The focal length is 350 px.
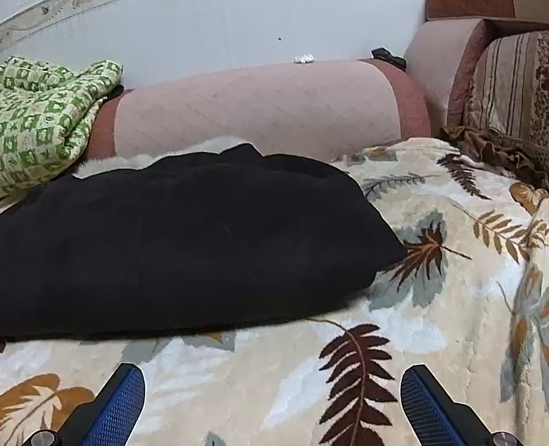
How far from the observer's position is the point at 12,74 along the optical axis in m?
0.74

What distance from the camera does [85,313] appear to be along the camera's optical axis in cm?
26.4

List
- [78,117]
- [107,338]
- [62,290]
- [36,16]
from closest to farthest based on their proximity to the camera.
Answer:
[62,290] < [107,338] < [78,117] < [36,16]

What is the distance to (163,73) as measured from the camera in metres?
0.90

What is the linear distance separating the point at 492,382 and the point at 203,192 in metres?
0.29

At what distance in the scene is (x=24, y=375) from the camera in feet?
0.78

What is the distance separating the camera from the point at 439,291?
0.29 meters

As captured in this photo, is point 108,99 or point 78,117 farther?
point 108,99

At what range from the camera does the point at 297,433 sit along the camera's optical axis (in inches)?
7.37

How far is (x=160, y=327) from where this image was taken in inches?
11.02

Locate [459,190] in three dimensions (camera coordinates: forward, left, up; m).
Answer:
(0.514, -0.303, 0.061)

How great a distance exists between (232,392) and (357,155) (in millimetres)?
589

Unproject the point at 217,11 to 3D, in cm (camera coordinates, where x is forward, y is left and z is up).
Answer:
(85.0, 15.9, 61.1)

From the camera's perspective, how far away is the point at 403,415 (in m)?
0.19

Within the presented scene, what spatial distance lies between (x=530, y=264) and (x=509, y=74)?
513 millimetres

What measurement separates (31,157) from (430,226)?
727mm

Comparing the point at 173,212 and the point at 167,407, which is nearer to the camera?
the point at 167,407

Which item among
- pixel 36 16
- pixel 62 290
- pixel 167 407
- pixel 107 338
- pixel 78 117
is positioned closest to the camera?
pixel 167 407

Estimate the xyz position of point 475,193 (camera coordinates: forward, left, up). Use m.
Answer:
(0.508, -0.333, 0.059)

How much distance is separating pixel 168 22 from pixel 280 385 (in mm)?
977

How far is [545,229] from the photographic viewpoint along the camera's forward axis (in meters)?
0.36

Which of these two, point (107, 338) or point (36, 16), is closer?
point (107, 338)

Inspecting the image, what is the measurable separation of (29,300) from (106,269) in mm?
92
